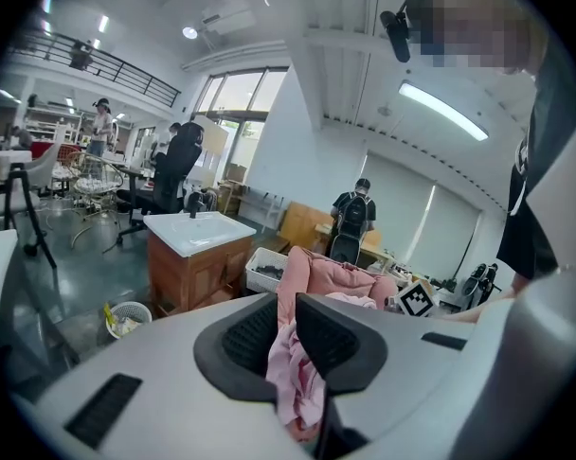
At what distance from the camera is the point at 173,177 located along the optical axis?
1.019 meters

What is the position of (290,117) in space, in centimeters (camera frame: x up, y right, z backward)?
(273.4, 5.5, -294.1)

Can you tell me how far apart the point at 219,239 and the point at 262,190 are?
2.606m

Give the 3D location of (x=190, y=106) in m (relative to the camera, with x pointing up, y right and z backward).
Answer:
(4.758, -3.799, -3.823)

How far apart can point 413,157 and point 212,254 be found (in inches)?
159.51

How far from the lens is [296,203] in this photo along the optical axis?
3067 mm

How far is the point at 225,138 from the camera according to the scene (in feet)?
10.944

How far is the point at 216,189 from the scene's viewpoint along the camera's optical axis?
286.8 centimetres

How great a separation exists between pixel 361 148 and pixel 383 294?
316.9cm

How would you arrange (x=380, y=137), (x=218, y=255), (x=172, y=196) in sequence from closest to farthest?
(x=218, y=255), (x=172, y=196), (x=380, y=137)

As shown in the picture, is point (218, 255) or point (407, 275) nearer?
point (218, 255)

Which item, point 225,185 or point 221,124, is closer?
point 225,185

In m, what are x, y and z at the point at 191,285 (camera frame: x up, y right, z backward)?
(-0.284, -0.483, -0.626)

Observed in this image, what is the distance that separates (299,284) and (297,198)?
273.8 cm

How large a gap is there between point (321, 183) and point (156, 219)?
2.967 meters

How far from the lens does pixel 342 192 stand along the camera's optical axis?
116.13 inches

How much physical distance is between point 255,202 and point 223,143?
1.998m

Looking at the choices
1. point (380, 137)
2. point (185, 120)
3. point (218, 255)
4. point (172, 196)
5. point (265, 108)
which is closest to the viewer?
point (218, 255)

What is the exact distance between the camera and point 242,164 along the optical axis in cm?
372.4

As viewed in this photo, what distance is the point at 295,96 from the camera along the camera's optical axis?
110.27 inches

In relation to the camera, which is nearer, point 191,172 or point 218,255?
point 218,255

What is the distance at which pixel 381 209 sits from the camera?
2.925m

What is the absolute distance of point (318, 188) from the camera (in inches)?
120.21
